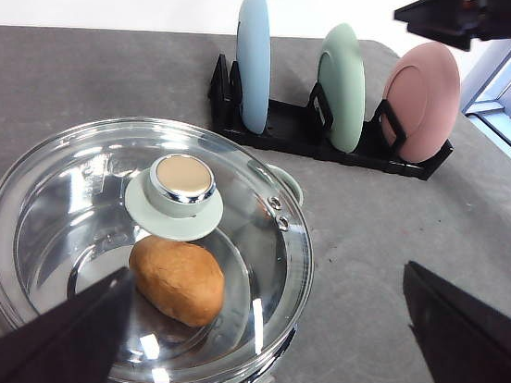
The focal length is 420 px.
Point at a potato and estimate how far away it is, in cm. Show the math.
Pixel: (180, 276)
Edge pixels: (130, 254), (222, 300)
Apparent size = sqrt((222 - 130)^2 + (300 - 254)^2) = 103 px
Physical size: about 8.8 cm
Distance from the camera = focal length * physical size / apparent size = 420 * 8.8 / 103 = 35.9 cm
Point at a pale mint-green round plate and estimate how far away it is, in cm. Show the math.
Pixel: (340, 75)
Edge pixels: (336, 25), (346, 152)
Apparent size = sqrt((346 - 336)^2 + (152 - 25)^2) = 127 px
Physical size: about 19.4 cm
Distance from the camera = focal length * physical size / apparent size = 420 * 19.4 / 127 = 64.2 cm
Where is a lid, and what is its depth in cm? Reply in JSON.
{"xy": [60, 230], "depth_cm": 37.1}
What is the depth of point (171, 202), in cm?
28.0
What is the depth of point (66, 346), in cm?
8.9
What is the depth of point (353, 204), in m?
0.651
